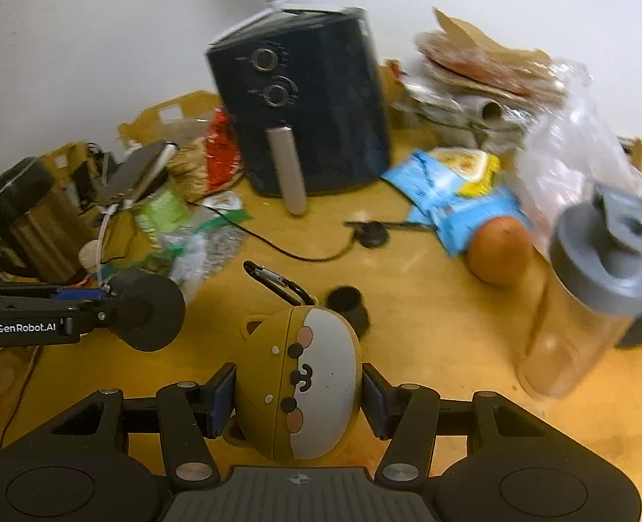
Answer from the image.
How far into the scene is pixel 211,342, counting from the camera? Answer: Depth: 408 millimetres.
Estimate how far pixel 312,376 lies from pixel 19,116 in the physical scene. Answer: Around 1560 millimetres.
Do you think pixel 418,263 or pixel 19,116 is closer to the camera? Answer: Pixel 418,263 sits closer.
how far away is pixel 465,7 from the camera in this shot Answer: That's 556 millimetres.
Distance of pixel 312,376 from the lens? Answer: Estimated at 110 millimetres.
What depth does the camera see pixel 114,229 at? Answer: I'd say 669 millimetres.
